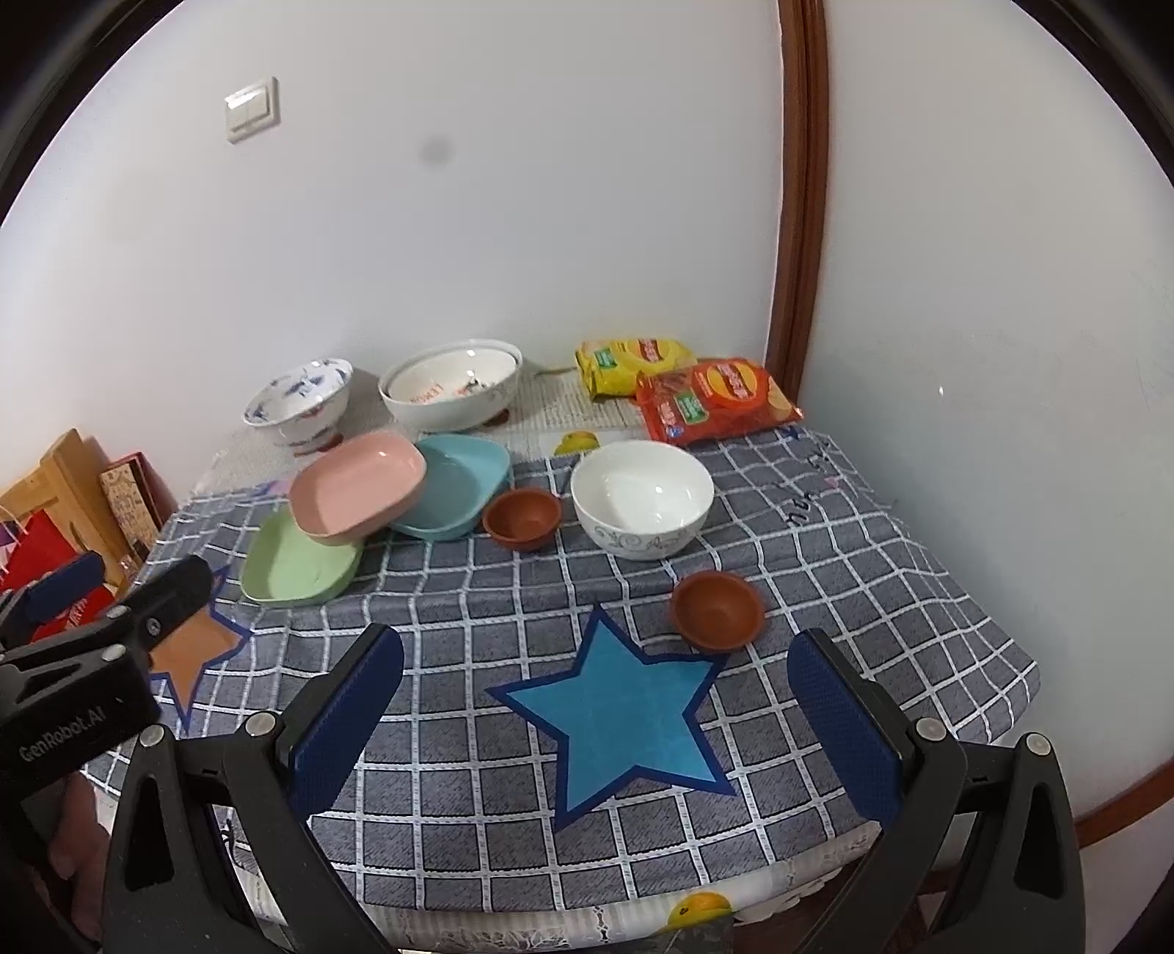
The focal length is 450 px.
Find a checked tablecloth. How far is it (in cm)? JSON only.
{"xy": [844, 572], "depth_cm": 37.0}
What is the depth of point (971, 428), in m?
0.38
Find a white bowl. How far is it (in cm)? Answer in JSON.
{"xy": [641, 500], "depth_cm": 42.7}
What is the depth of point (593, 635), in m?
0.34
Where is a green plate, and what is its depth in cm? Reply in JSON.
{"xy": [297, 564], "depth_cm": 39.1}
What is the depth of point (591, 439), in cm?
52.8
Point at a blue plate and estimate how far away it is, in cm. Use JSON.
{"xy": [458, 484], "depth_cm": 47.6}
